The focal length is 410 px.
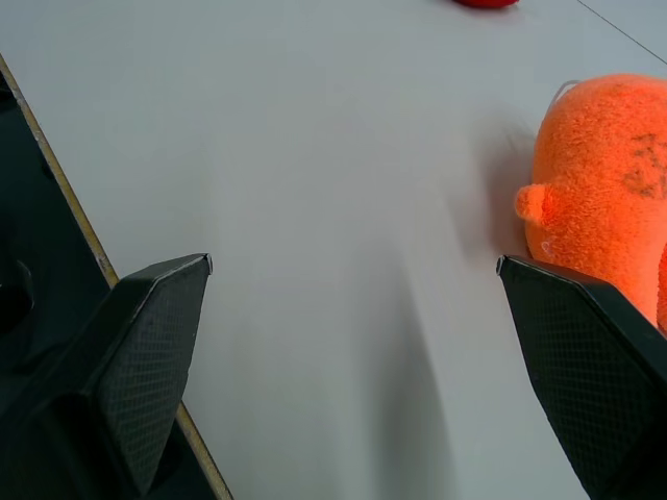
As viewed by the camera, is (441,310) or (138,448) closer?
(138,448)

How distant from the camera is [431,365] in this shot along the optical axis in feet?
0.46

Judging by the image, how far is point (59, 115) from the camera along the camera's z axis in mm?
171

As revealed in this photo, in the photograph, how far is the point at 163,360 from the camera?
7.2cm

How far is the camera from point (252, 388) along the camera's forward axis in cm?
12.5

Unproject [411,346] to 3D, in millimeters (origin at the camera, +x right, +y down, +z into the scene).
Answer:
(28, 34, 142)

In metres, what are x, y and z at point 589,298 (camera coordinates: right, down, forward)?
(0.043, 0.008, 0.069)

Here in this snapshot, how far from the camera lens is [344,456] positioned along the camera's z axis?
0.12 meters

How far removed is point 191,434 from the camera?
115mm

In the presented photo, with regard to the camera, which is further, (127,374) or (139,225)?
(139,225)

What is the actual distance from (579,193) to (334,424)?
112 millimetres

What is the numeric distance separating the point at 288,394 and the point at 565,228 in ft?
0.35

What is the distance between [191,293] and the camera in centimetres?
8.6

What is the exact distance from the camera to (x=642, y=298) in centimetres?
13.0

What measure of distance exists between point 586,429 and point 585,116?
4.84 inches

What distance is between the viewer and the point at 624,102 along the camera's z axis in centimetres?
14.6

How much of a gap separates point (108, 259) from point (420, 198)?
122mm

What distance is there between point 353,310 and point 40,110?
0.15m

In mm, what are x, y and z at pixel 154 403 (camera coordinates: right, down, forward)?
(-29, 26, 68)

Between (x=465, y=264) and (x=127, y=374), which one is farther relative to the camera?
(x=465, y=264)

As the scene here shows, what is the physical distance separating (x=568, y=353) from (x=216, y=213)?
0.12 meters
